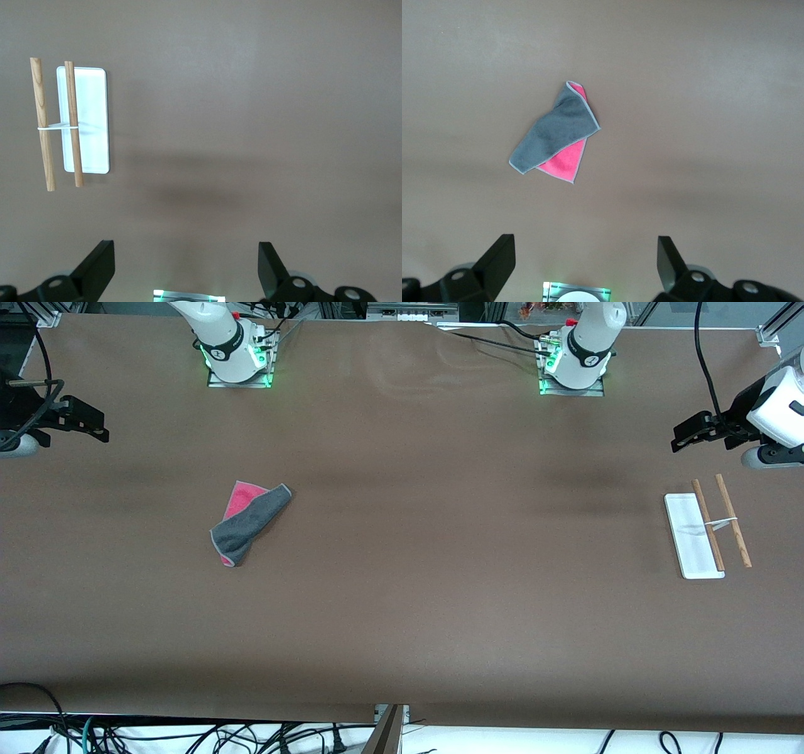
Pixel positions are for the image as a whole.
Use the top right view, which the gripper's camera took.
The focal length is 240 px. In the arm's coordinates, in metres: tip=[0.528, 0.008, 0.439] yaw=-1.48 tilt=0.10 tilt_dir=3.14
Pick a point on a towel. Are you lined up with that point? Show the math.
Towel: at (556, 135)
Going straight down, the gripper lands at: (599, 137)
Error right in the picture ≈ -0.106 m
Error up in the picture ≈ 0.007 m
Picture right, in the arm's axes = (cos(yaw), sin(yaw)) = (cos(-1.48), sin(-1.48)) = (0.091, -0.996)
Picture up, in the arm's axes = (-sin(yaw), cos(yaw)) = (0.996, 0.091)
Move = error right · picture right + error up · picture up = -0.106 · (0.091, -0.996) + 0.007 · (0.996, 0.091) = (-0.003, 0.106) m
Target = tip + move = (0.528, 0.008) + (-0.003, 0.106) = (0.525, 0.114) m
Length of the move = √((-0.003)² + 0.106²) = 0.106 m
Lined up (within 0.02 m)? 0.106 ≥ 0.02, so no
